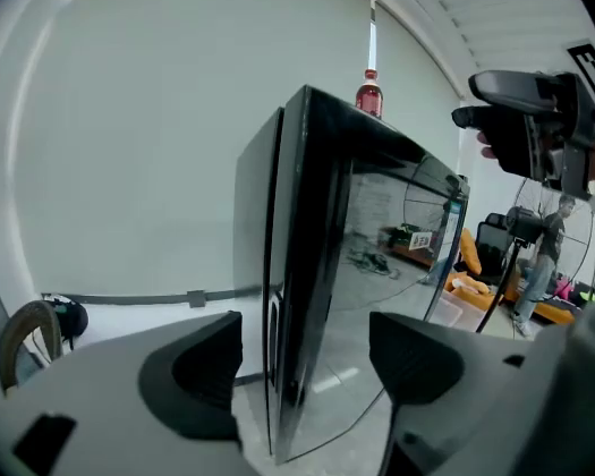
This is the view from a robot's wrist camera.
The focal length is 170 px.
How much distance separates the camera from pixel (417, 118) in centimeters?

94 cm.

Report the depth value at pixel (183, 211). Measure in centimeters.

57 cm.

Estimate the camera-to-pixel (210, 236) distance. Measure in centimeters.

64 cm.

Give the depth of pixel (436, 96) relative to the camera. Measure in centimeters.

98 cm.

